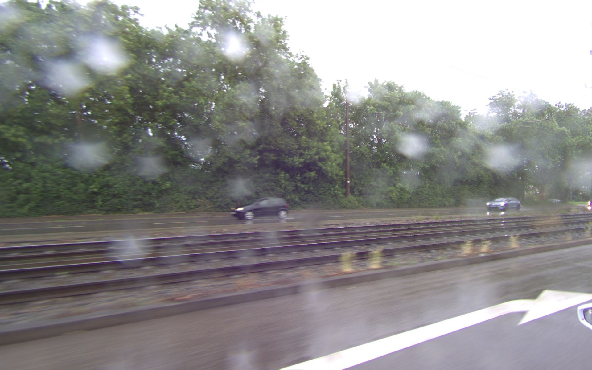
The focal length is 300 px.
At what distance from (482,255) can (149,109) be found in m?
23.3

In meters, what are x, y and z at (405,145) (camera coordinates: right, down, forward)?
(12.39, -4.61, 34.92)

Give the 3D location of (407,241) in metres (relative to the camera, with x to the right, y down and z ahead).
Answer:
(3.28, 1.59, 9.16)

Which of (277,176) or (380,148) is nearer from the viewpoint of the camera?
(277,176)

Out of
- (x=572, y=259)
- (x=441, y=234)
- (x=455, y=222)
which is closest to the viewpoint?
(x=572, y=259)

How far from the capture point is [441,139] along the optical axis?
39.9 m

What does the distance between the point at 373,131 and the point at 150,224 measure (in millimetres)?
32031

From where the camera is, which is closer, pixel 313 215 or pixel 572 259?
pixel 572 259

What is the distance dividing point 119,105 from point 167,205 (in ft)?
24.8

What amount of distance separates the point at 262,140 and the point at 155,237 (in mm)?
18870

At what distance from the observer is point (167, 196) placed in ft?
76.8

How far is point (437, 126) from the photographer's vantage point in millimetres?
40222

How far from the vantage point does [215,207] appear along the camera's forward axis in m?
25.1

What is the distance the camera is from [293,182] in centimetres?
2883

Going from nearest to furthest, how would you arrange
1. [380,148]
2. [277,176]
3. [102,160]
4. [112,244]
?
[112,244] → [102,160] → [277,176] → [380,148]

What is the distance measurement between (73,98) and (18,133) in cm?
479

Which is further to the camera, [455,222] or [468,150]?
[468,150]

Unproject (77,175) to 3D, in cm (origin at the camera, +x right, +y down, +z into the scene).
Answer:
(-1476, -77, 2029)

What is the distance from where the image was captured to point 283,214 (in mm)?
20680

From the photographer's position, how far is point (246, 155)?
26237mm

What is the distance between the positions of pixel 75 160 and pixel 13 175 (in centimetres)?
326

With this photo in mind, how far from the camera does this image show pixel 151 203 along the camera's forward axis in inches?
926

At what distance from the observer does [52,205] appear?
19934 millimetres
